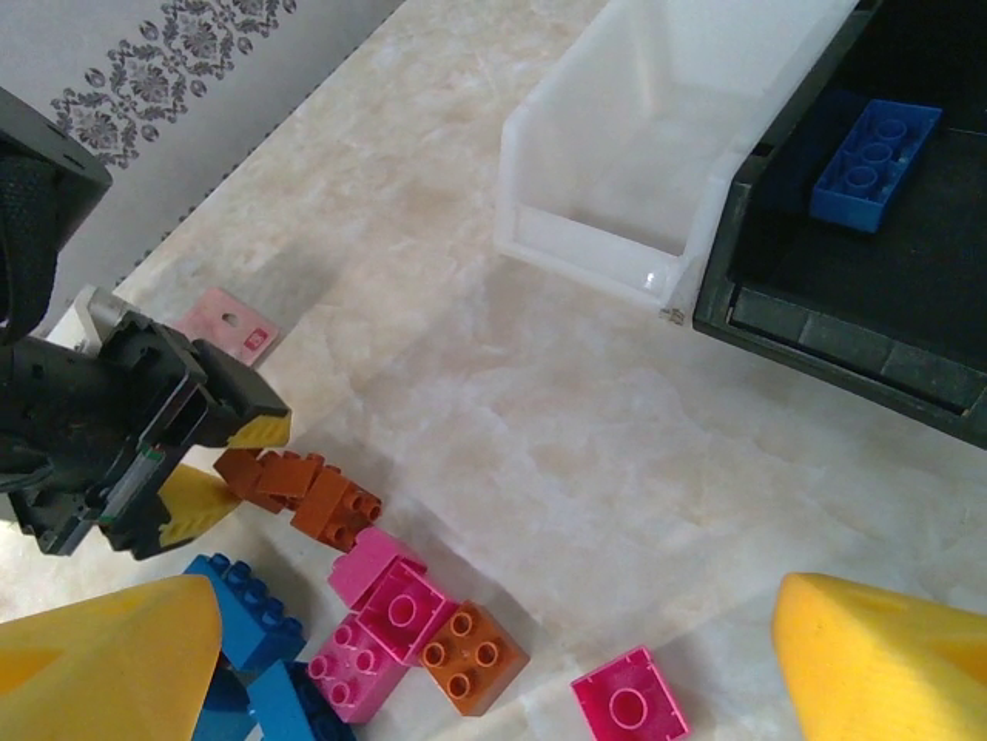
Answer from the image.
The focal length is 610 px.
If the red-and-white packet at (227,324) and the blue brick at (875,162) swapped places, which one would move leftward in the picture, the red-and-white packet at (227,324) or the blue brick at (875,162)?
The blue brick
Would moving the red-and-white packet at (227,324) a bit to the left, as the camera sees it, bring it sideways closer to the blue brick at (875,162)?
No
